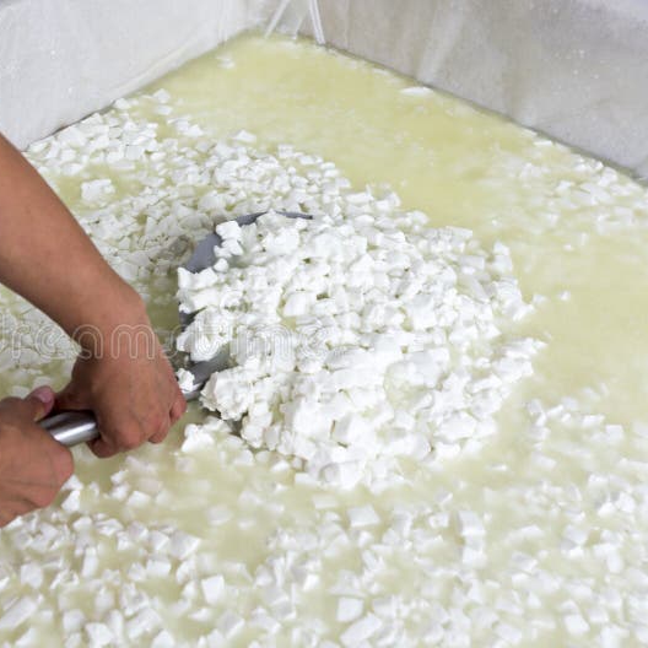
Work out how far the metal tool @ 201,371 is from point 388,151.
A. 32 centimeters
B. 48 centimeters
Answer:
B. 48 centimeters
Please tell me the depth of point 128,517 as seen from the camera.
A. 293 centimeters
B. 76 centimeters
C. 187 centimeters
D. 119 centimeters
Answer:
D. 119 centimeters
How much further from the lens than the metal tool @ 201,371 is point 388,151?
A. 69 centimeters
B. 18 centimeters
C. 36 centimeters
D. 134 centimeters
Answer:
C. 36 centimeters
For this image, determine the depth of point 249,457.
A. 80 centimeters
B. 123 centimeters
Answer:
B. 123 centimeters
